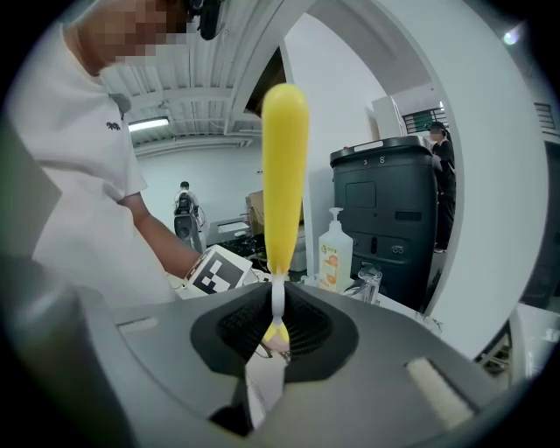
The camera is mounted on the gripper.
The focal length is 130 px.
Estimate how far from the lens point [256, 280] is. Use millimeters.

The depth is 184 millimeters.

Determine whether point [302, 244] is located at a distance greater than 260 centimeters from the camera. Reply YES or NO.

NO

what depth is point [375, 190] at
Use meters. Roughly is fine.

The depth is 0.53 meters.

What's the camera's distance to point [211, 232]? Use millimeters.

Roughly 1254 millimeters.

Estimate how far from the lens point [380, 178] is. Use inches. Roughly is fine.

It's about 20 inches away.

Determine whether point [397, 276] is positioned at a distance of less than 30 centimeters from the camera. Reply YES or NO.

NO

